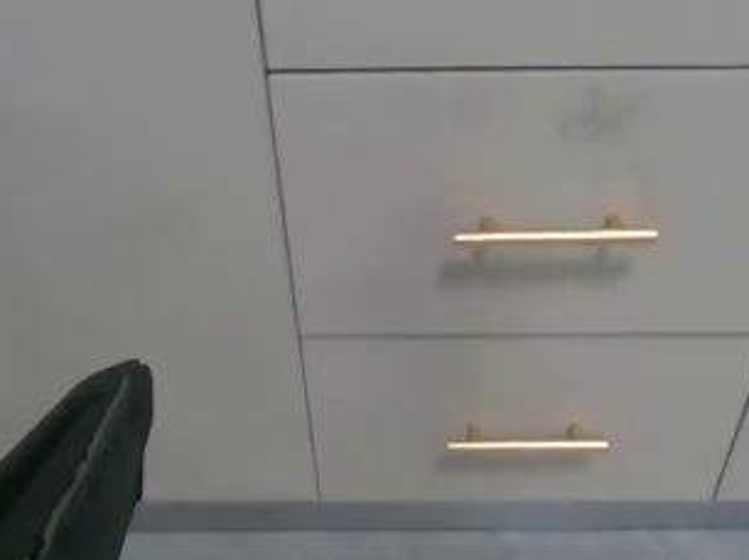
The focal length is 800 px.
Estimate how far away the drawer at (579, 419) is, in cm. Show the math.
True size ≈ 41.9 cm
Edge pixels: (315, 421), (738, 418)
Size in the image = √((738 - 315)² + (421 - 418)²) = 423 px
Distance from the camera = focal length × true size / size in the image = 800 × 41.9 / 423 = 79.2 cm
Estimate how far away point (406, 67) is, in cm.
55.1
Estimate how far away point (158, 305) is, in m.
0.693
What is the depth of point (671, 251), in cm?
65.8
